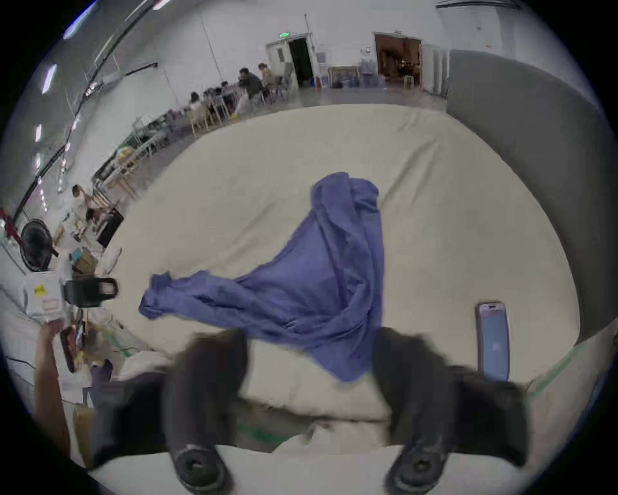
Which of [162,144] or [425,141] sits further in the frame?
[162,144]

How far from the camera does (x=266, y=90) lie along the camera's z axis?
356.5 cm

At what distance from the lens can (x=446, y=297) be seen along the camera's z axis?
0.793 ft

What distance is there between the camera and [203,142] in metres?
1.077

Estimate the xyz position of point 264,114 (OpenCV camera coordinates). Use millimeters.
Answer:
(-963, -2890, 3214)

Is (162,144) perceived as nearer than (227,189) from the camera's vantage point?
No

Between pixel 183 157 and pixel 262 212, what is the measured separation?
109.9 cm

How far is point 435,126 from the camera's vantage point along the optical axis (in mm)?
629

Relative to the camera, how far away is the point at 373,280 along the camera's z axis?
262mm

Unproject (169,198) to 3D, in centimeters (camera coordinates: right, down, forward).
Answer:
(-61.9, -21.9, 64.1)

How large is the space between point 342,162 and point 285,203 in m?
0.225

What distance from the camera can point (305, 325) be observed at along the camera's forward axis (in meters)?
0.258

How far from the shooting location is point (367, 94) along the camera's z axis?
3.304m

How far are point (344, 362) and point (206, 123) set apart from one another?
580.9 centimetres

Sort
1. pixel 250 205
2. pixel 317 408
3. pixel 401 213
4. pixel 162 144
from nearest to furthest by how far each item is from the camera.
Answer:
pixel 317 408, pixel 401 213, pixel 250 205, pixel 162 144

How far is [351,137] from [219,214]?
549 mm

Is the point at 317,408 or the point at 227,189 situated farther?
the point at 227,189

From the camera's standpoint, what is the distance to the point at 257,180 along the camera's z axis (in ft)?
1.735

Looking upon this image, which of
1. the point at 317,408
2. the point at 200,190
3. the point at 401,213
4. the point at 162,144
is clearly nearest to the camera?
the point at 317,408

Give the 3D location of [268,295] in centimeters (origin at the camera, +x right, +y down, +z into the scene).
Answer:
(-6.7, 8.0, 29.5)

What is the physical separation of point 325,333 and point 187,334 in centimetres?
27.0

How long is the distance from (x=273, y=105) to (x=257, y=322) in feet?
16.770

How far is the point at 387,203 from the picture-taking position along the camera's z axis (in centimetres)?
38.0
